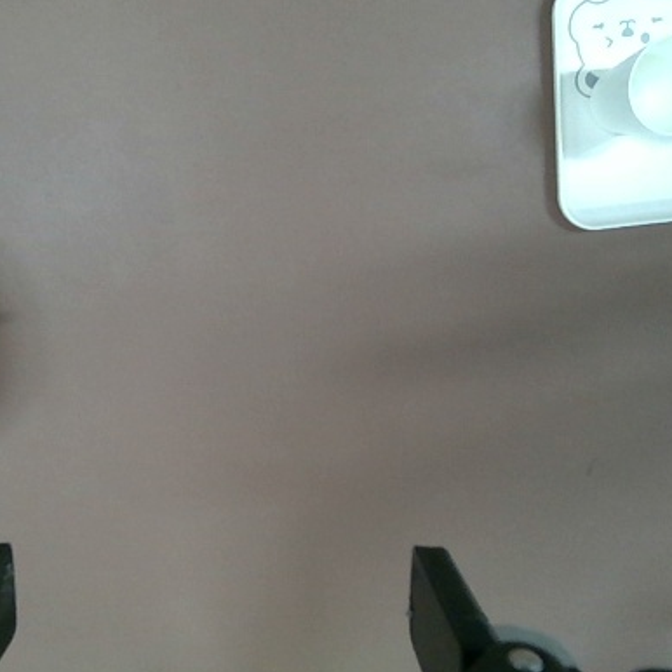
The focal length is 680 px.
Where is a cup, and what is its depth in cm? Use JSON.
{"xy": [669, 89], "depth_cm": 54.5}
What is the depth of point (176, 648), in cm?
69.5
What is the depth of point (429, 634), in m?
0.14
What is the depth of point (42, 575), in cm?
68.0
